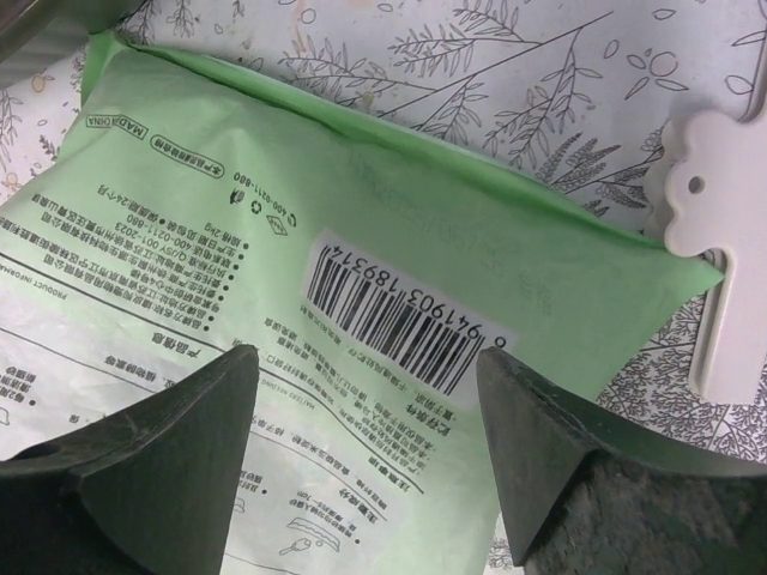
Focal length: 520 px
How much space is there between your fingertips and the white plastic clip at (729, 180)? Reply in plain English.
Approximately 134 millimetres.

